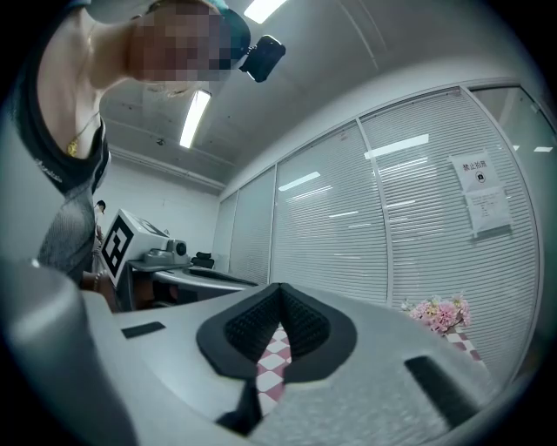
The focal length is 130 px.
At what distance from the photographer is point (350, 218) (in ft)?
2.901

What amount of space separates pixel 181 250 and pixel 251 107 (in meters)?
2.855

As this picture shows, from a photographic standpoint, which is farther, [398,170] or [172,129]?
[172,129]

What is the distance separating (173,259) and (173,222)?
3428mm

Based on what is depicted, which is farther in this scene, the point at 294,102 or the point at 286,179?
the point at 294,102

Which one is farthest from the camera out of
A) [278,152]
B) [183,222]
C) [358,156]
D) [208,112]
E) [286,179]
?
[183,222]

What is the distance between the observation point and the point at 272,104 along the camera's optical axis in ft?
6.366

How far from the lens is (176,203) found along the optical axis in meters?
2.705

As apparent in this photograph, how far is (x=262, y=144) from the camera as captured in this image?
2.210m

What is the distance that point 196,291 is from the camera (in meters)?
0.084

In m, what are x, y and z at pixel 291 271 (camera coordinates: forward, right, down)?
(1.156, 0.112, 0.488)

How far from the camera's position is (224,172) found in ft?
11.419

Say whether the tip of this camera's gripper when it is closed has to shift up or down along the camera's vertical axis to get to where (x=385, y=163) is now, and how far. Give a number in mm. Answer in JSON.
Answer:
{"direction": "up", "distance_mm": 447}

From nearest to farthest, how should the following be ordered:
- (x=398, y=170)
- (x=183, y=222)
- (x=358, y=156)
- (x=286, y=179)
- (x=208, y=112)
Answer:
(x=398, y=170)
(x=358, y=156)
(x=286, y=179)
(x=208, y=112)
(x=183, y=222)

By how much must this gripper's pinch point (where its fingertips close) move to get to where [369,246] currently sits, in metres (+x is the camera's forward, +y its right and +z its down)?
(0.640, 0.591, 0.126)

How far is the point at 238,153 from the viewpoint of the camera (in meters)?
3.131

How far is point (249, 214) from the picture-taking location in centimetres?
196.0

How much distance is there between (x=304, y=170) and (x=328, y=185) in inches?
14.86

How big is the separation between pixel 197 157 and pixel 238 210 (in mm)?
2224

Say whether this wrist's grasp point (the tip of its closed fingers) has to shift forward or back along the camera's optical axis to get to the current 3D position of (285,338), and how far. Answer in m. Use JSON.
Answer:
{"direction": "forward", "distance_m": 0.442}

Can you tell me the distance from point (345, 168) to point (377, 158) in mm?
261

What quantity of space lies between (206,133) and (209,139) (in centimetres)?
18.2

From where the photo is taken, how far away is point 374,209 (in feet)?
2.515

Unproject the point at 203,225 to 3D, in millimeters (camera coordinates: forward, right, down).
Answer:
(2991, -1912, 164)

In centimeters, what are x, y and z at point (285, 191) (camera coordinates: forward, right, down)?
(148.3, 6.0, -31.6)

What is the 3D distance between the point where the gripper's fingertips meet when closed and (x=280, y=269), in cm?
124.2

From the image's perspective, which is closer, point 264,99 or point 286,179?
point 286,179
